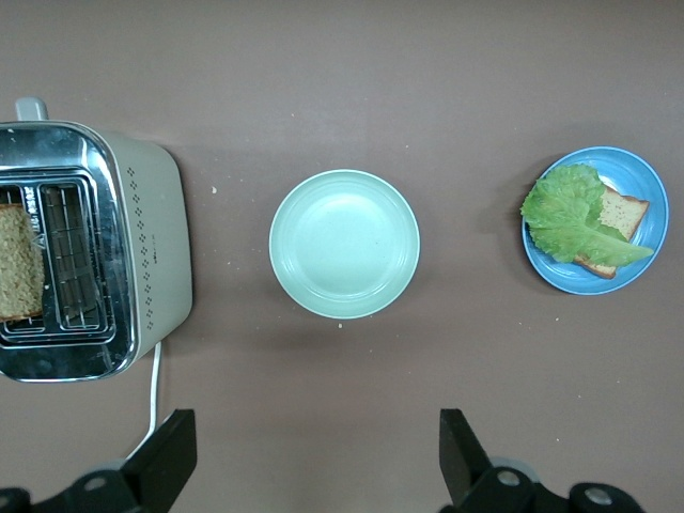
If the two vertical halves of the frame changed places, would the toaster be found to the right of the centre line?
yes
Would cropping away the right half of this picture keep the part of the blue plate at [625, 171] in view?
no
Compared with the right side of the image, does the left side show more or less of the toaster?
more
